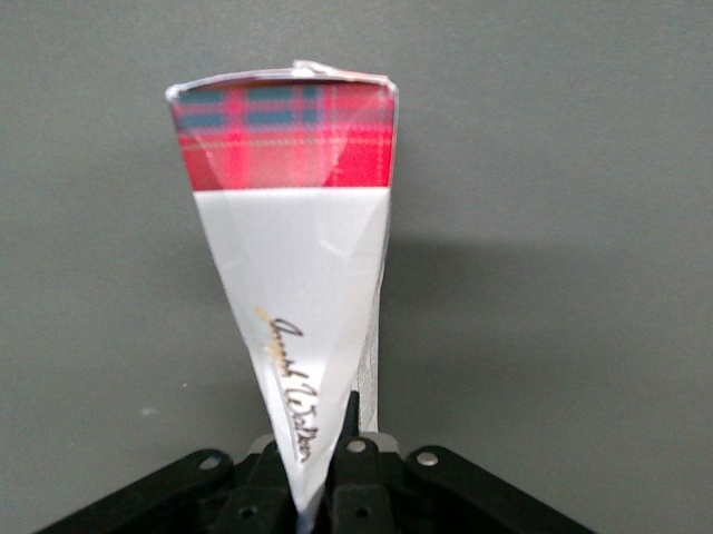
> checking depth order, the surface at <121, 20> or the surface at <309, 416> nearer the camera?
The surface at <309, 416>
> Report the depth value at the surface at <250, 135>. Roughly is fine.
Approx. 0.08 m
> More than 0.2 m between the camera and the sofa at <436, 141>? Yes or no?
Sofa not found
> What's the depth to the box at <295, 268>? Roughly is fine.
Approx. 0.08 m
